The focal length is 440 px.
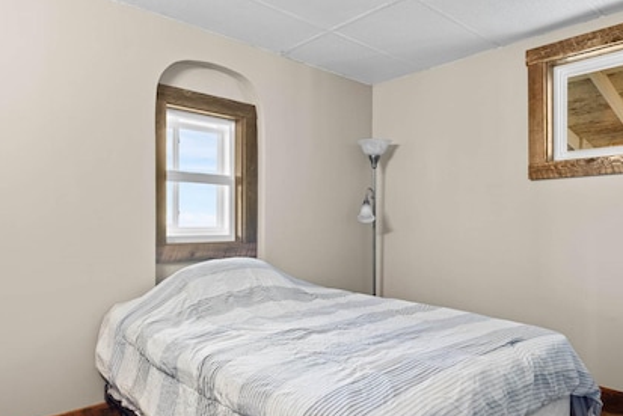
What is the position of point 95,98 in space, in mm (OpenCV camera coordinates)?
(-1149, -580, 2406)

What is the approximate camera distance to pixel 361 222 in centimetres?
374

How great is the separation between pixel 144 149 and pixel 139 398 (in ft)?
4.42

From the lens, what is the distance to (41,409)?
2185 mm

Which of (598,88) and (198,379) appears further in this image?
(598,88)

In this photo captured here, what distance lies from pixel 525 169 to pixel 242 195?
6.36ft

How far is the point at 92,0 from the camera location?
242cm

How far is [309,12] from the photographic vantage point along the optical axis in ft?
8.62

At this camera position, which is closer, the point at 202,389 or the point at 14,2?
the point at 202,389

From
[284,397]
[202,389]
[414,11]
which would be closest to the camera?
[284,397]

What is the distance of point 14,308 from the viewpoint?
212 cm

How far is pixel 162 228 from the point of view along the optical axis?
2716 mm

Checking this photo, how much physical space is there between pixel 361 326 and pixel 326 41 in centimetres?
196

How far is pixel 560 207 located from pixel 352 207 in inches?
61.3

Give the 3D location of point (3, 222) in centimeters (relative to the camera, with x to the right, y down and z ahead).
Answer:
(-145, 7, 211)

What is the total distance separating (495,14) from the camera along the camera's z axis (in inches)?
103

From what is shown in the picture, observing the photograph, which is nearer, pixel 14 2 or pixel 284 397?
pixel 284 397

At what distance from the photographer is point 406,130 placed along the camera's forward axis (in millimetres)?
3644

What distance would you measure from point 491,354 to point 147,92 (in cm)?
224

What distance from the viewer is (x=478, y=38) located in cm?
295

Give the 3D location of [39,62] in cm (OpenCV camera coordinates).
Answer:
(-135, -72, 225)

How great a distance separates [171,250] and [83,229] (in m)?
0.53

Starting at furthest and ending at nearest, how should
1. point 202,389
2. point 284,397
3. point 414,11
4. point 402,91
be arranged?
point 402,91 > point 414,11 > point 202,389 > point 284,397
